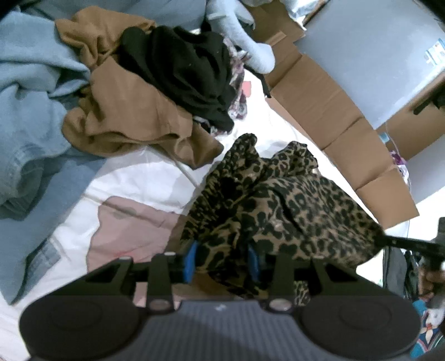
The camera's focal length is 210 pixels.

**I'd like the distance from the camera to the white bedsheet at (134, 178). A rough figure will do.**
26 centimetres or so.

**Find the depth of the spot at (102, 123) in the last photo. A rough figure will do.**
About 18 centimetres from the camera.

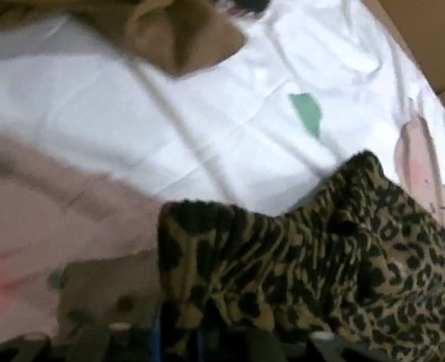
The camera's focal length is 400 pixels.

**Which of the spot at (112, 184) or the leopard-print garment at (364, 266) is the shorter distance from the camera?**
Should be the spot at (112, 184).

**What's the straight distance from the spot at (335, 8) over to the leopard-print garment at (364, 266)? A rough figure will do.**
Best guess: 29 centimetres.

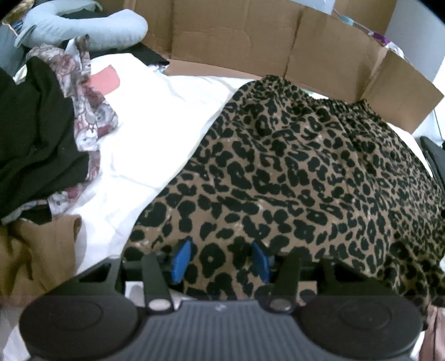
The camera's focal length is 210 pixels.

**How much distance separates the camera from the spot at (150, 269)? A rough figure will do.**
It's about 8 centimetres away.

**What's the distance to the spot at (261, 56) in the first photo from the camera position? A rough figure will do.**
About 44 centimetres.

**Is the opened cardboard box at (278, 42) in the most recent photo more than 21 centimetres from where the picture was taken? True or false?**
True.

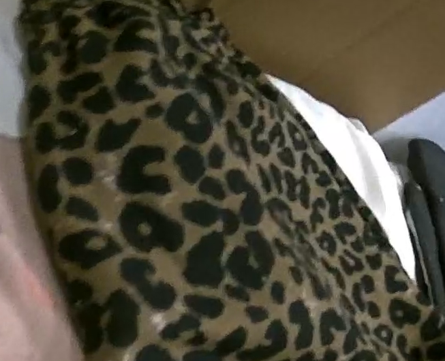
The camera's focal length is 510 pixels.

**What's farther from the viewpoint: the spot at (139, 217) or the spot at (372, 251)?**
the spot at (372, 251)

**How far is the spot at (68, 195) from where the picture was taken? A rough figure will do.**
Looks like 21 centimetres.

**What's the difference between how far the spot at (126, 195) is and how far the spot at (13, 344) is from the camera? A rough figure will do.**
The spot at (126, 195) sits 5 centimetres further back.

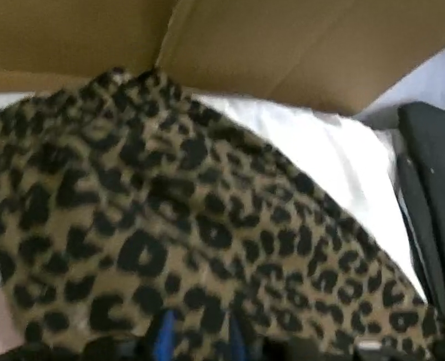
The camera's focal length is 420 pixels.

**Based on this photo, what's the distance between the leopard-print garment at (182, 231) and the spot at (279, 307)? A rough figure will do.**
Close to 8 centimetres.

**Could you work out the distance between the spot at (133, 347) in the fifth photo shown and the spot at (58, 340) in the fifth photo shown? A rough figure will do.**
Just about 11 centimetres.

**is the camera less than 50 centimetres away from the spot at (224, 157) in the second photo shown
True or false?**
True.

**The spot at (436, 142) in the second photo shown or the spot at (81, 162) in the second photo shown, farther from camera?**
the spot at (436, 142) in the second photo shown

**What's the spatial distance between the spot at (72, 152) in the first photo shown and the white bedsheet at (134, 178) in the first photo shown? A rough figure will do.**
Somewhere around 9 centimetres.

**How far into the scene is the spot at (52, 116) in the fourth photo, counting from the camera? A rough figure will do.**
Depth: 23 centimetres.

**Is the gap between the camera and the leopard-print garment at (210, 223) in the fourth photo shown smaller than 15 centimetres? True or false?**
False.

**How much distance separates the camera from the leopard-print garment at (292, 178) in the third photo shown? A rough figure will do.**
It's 23 centimetres away.

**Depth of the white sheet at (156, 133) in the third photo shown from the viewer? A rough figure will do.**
I'd estimate 24 centimetres.

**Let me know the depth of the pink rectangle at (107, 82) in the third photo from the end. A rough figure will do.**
Around 24 centimetres.

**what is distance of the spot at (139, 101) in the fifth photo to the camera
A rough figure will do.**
Close to 28 centimetres.

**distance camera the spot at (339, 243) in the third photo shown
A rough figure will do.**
19 centimetres from the camera.

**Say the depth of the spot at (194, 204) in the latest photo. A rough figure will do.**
The camera is 24 centimetres from the spot at (194, 204) in the latest photo.

